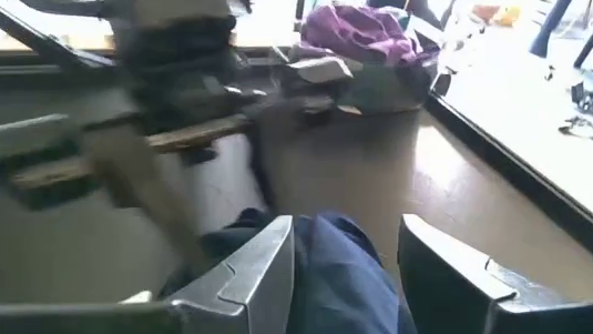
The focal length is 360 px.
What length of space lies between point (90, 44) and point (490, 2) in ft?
12.991

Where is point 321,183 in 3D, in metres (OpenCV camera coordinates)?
(0.029, 0.019, 0.405)

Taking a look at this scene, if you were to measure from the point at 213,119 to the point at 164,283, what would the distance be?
16.3 centimetres

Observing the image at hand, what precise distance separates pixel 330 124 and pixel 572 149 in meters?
2.445

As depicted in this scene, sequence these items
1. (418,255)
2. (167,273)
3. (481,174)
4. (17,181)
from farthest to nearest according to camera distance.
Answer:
(481,174) > (167,273) > (17,181) > (418,255)

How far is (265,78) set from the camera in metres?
0.587

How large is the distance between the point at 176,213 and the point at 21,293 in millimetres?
192

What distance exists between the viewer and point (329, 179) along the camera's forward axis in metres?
0.412

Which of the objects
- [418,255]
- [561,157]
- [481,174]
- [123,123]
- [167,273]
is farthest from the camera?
[561,157]

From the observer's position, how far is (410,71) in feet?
1.674

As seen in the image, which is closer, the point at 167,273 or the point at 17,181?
the point at 17,181

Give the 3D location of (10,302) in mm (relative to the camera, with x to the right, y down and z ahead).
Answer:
(-199, 94, 261)

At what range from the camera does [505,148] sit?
48.1cm

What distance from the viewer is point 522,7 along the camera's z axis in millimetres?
3530

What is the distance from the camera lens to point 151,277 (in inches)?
11.37

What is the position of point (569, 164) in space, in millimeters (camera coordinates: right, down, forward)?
(1639, -14, 2078)

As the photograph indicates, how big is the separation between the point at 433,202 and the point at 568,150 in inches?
94.48

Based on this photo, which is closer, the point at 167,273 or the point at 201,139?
the point at 201,139

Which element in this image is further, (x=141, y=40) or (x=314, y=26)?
(x=314, y=26)

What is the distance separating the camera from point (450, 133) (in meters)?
0.537

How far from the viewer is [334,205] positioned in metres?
0.379

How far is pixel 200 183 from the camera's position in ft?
1.243

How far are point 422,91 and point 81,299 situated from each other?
1.629ft
